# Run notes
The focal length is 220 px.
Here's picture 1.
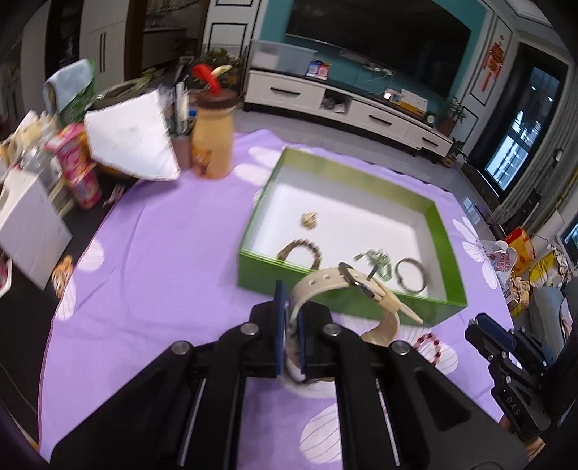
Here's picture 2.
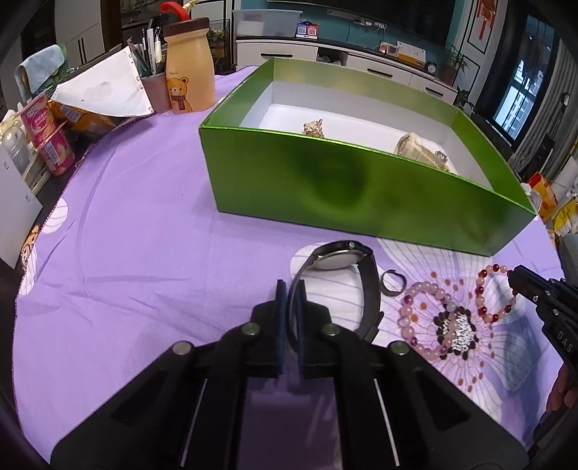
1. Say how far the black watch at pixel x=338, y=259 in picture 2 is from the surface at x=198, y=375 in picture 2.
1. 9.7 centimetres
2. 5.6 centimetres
1.
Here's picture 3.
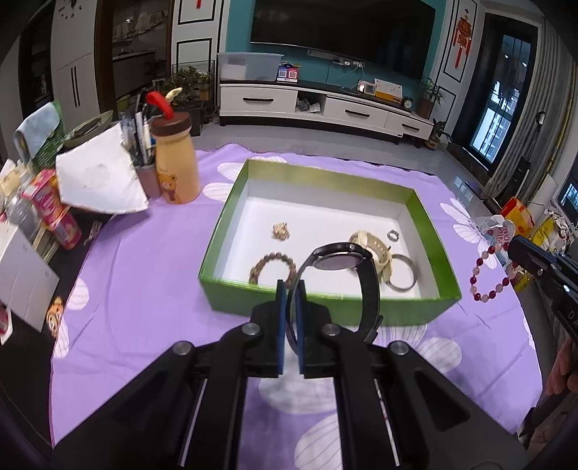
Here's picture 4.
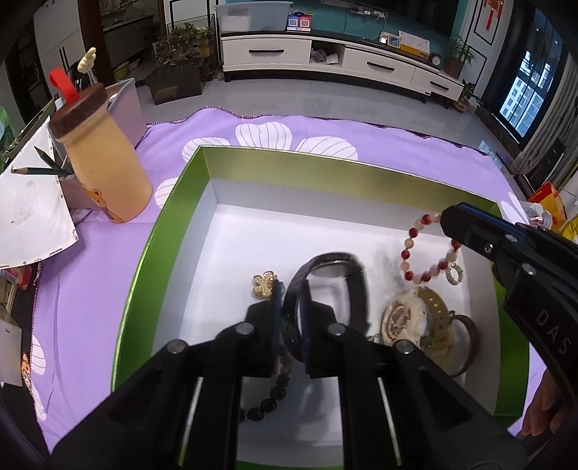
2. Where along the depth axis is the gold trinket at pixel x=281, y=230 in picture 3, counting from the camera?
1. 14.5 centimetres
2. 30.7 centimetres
2.
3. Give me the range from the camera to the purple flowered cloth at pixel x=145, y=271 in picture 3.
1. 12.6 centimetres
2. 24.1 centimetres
2.
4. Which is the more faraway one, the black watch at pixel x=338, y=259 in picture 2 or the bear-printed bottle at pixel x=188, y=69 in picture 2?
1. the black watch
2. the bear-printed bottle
2.
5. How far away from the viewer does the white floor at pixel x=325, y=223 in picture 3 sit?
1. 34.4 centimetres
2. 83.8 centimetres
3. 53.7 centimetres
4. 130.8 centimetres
1.
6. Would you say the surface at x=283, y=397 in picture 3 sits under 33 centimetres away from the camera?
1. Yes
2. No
1.
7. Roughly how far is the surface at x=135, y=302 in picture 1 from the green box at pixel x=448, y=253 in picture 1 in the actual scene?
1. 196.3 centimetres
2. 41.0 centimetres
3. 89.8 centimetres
2.
